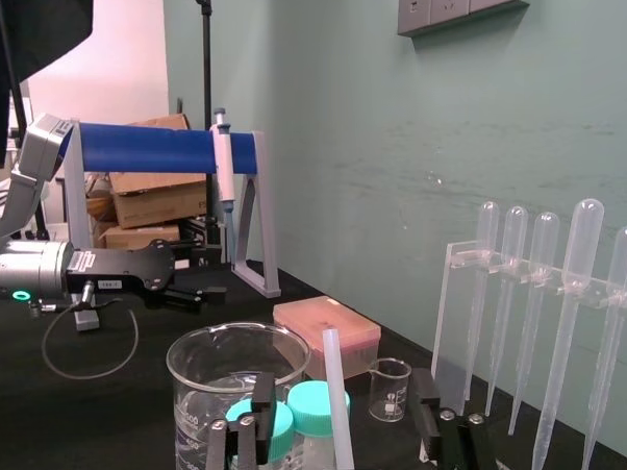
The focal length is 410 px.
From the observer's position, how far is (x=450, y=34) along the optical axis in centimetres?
77.9

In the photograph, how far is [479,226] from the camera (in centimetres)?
29.9

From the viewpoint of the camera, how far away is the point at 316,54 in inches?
45.45

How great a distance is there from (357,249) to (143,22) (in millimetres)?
2092

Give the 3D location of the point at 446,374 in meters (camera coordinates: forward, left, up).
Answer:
(0.326, -0.107, -0.113)

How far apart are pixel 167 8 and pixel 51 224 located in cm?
136.2

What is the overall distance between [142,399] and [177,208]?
5.081 feet

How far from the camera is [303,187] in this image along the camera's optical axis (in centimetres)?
127.0

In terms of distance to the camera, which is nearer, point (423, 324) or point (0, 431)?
point (0, 431)

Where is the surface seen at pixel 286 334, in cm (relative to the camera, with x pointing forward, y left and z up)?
(30.5, 2.0, -7.4)

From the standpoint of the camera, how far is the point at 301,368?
10.10 inches

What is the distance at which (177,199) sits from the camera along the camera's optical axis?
1.855 meters

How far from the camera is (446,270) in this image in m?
0.307

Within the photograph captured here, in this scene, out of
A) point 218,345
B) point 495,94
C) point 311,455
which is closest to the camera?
point 311,455

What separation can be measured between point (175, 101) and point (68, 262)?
7.285 feet

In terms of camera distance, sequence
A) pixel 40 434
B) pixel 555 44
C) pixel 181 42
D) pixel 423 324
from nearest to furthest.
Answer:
pixel 40 434, pixel 555 44, pixel 423 324, pixel 181 42

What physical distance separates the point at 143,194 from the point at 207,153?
128.3 centimetres

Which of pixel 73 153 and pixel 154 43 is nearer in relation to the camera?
pixel 73 153

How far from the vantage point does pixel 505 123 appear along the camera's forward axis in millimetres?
702

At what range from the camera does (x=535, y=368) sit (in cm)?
65.6

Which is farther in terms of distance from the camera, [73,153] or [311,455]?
[73,153]

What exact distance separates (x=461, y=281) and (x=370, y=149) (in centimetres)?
73.0

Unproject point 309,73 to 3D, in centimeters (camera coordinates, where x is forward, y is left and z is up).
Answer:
(118.7, 1.0, 46.4)
